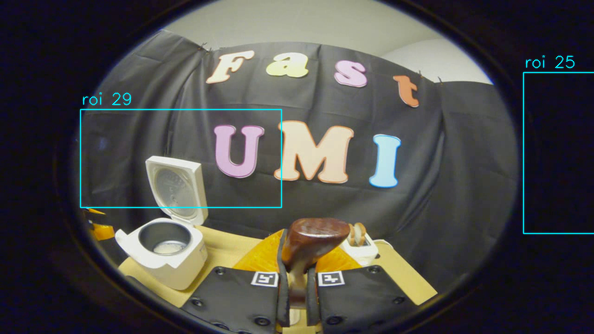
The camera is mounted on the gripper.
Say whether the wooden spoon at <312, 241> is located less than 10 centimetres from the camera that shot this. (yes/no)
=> Yes.
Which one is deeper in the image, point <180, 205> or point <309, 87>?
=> Point <309, 87>.
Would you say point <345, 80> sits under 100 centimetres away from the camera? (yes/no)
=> Yes.
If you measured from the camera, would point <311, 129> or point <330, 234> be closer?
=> Point <330, 234>.
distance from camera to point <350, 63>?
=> Around 63 centimetres.
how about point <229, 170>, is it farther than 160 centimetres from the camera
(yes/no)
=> No.
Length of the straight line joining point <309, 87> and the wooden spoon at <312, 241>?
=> Around 78 centimetres.
